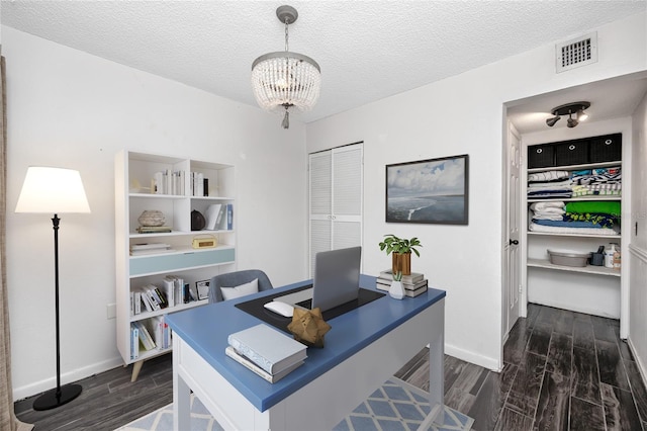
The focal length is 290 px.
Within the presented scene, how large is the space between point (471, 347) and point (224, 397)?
2370mm

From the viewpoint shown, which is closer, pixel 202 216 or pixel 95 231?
pixel 95 231

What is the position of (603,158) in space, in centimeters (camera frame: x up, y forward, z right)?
(65, 328, 320)

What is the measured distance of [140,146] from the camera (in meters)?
2.57

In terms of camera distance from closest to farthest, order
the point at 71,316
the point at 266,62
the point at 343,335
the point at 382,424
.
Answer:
the point at 343,335
the point at 266,62
the point at 382,424
the point at 71,316

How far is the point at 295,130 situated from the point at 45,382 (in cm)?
344

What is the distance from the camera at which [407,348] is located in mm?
1474

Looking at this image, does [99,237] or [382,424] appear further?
[99,237]

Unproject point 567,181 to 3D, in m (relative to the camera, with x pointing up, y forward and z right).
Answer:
(0.42, 3.54, 3.01)

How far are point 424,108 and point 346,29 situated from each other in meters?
1.23

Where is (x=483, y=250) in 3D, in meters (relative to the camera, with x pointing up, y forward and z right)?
(-0.30, 2.51, 1.40)

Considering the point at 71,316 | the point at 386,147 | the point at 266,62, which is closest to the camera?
the point at 266,62

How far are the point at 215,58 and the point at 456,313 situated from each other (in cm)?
309

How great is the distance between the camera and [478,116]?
99.1 inches

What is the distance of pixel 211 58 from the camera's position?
2363 mm

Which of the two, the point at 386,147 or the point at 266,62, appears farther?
the point at 386,147

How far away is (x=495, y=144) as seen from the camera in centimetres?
243

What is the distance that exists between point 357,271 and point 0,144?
231cm

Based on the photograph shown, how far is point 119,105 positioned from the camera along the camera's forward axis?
2.45m

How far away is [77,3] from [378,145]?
8.64ft

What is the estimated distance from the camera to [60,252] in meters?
2.17

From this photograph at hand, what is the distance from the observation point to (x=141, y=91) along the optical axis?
2.57 metres

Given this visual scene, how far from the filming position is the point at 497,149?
7.93 feet
